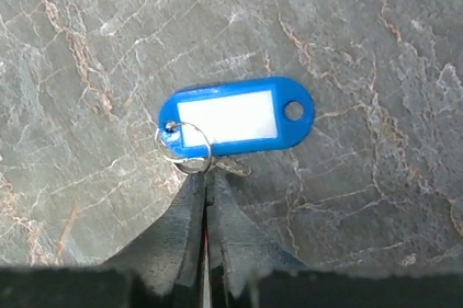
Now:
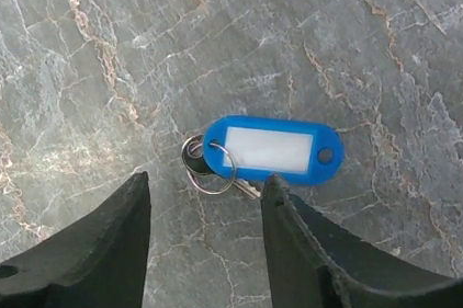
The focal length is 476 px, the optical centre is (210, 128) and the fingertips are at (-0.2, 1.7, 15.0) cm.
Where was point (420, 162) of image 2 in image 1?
[433, 151]
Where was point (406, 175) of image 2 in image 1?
[415, 167]
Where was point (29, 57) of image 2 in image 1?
[8, 52]
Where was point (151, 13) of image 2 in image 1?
out of view
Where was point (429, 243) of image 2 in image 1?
[453, 251]
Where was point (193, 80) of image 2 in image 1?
[163, 66]
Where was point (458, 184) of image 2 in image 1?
out of view
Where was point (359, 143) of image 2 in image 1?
[353, 129]
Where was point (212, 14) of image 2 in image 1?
out of view
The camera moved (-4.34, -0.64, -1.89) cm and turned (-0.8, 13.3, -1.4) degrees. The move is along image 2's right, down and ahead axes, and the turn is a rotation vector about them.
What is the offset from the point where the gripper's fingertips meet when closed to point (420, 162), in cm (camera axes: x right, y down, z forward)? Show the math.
In image 1: (433, 151)
Lens distortion: small
Corrected for the turn = (433, 151) rotated by (0.8, -13.3, 1.4) degrees = (309, 147)
Shift in x = 309 - 420 = -111 px
Pixels from centre = 309 - 210 = 99 px
Depth = (focal length * move right - pixels from centre * move ahead) / shift = (476 * (-4.34) - 99 * (-1.89)) / (-111) = (-2065.84 - (-187.11)) / (-111) = -1878.73 / (-111) = 16.9 cm
Right of the camera = (x - centre x) * depth / focal length = (420 - 210) * 16.9 / 476 = 7.5 cm
Down from the camera = (y - centre y) * depth / focal length = (162 - 128) * 16.9 / 476 = 1.2 cm
From the fingertips = (right, down, depth) - fingertips = (7.5, 1.2, 16.9) - (-0.2, 1.7, 15.0) = (7.7, -0.5, 1.9) cm
Between the fingers? no
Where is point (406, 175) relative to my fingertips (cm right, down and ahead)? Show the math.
In image 1: (415, 167)
Lens distortion: small
Corrected for the turn = (415, 167) rotated by (0.8, -13.3, 1.4) degrees = (293, 161)
Shift in x = 293 - 406 = -113 px
Pixels from centre = 293 - 210 = 83 px
Depth = (focal length * move right - pixels from centre * move ahead) / shift = (476 * (-4.34) - 83 * (-1.89)) / (-113) = (-2065.84 - (-156.87)) / (-113) = -1908.97 / (-113) = 16.9 cm
Right of the camera = (x - centre x) * depth / focal length = (406 - 210) * 16.9 / 476 = 7.0 cm
Down from the camera = (y - centre y) * depth / focal length = (175 - 128) * 16.9 / 476 = 1.7 cm
From the fingertips = (right, down, depth) - fingertips = (7.0, 1.7, 16.9) - (-0.2, 1.7, 15.0) = (7.2, 0.0, 1.9) cm
Between the fingers? no
